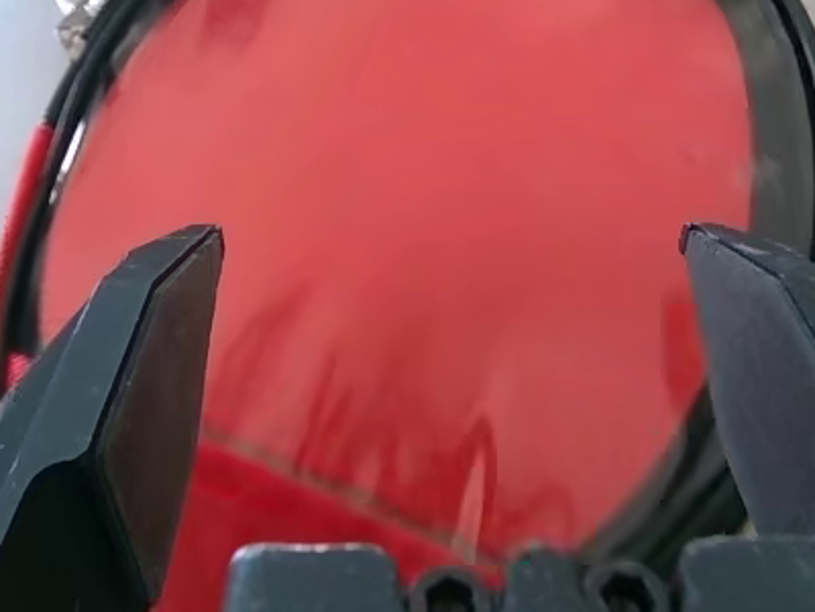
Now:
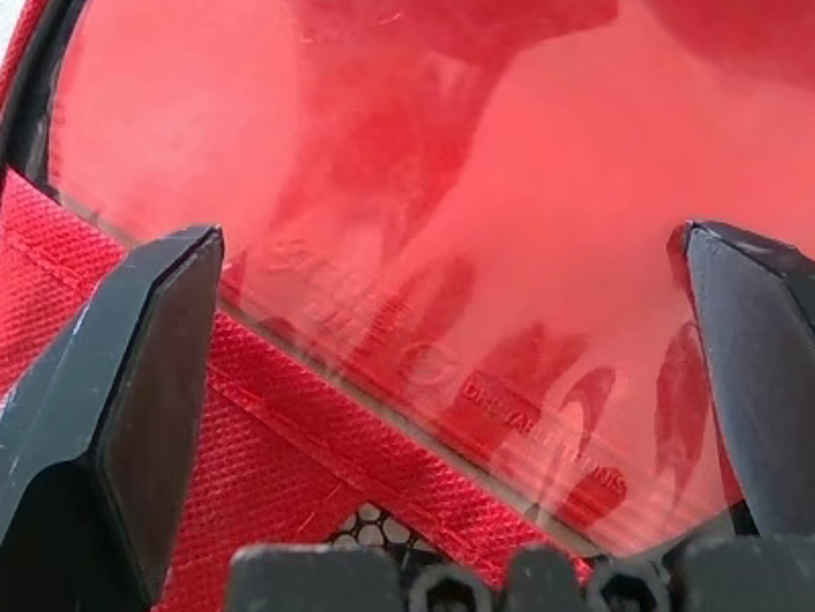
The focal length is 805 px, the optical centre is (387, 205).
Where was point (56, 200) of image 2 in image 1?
hidden
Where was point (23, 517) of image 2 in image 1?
on the gripper
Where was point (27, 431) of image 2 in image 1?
on the gripper
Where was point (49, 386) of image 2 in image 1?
on the gripper
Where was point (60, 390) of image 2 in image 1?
on the gripper
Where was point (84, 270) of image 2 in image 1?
hidden
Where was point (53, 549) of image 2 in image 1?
on the gripper
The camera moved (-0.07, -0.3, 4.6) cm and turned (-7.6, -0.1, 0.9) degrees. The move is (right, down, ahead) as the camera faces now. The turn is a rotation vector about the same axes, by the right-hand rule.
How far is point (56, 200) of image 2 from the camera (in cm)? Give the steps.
Same point in image 1: hidden, so can't triangulate
Depth by eye ≈ 14.2 cm
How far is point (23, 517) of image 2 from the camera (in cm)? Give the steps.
Same point in image 1: it moves with the camera, so can't triangulate
Depth by eye ≈ 6.9 cm
